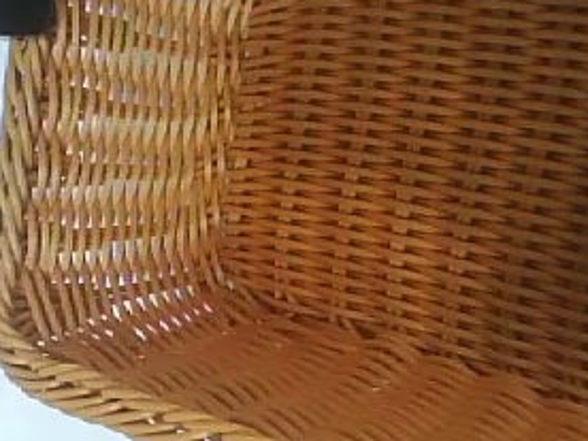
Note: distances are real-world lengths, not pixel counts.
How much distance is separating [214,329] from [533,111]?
0.12 metres

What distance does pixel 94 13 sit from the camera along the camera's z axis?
1.077 ft

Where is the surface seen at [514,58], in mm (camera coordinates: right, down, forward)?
(63, -46, 316)

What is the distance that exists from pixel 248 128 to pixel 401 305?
0.09 metres

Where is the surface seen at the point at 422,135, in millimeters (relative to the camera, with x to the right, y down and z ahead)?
(40, -26, 335)

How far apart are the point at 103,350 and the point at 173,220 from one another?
0.06 meters

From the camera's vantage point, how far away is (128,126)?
34.7 cm

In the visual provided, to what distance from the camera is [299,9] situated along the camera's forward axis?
0.37 meters

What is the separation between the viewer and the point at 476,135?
32.2cm

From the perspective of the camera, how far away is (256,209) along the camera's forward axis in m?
0.38

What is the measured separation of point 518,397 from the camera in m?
0.30

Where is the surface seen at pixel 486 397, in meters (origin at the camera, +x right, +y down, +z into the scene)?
(0.054, 0.049, 0.298)

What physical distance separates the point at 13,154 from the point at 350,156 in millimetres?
104

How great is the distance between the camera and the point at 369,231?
344mm

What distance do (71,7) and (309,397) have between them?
0.13 meters

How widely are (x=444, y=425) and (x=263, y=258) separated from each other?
115 mm

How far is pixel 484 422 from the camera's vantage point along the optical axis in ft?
0.92

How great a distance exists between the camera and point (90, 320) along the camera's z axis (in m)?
0.34
